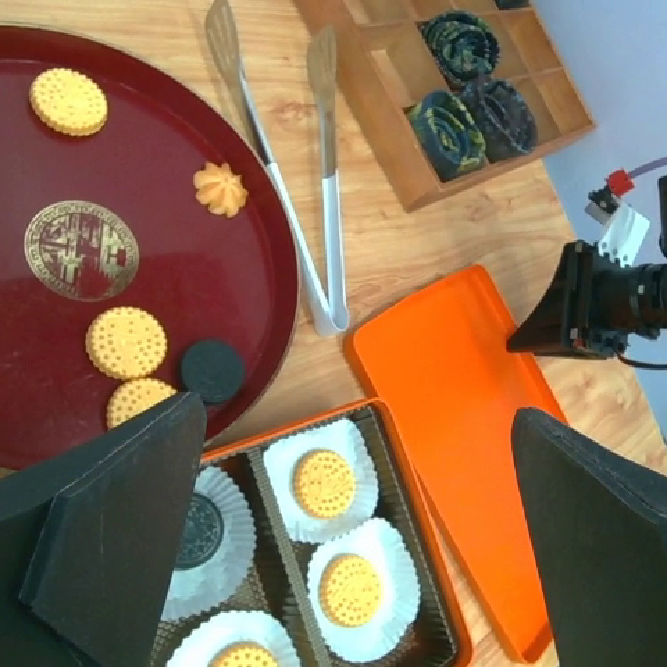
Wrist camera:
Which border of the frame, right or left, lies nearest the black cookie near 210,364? left
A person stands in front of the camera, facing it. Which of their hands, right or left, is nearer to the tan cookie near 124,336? right
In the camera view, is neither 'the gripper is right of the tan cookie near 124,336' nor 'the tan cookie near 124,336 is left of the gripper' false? yes
